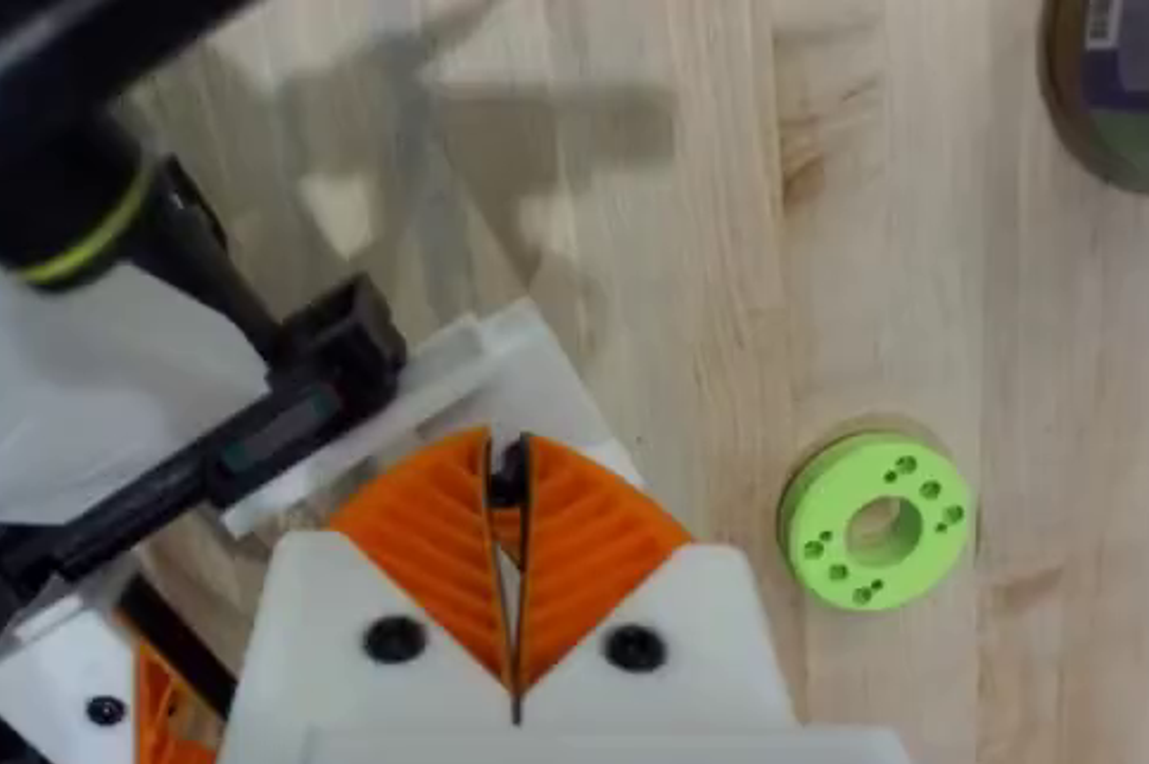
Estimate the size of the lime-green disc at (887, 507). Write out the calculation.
Actual size ≈ 8.5 cm
Edges: (808, 587), (939, 456)
Apparent size = √((939 - 808)² + (587 - 456)²) = 185 px
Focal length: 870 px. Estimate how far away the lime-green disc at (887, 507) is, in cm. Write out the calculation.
Depth = focal length × actual size / apparent size = 870 × 8.5 / 185 = 40.0 cm
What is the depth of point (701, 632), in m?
0.141
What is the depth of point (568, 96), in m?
0.357
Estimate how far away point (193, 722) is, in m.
0.246
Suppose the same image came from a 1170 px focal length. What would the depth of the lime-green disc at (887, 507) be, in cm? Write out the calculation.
Depth = focal length × actual size / apparent size = 1170 × 8.5 / 185 = 53.8 cm
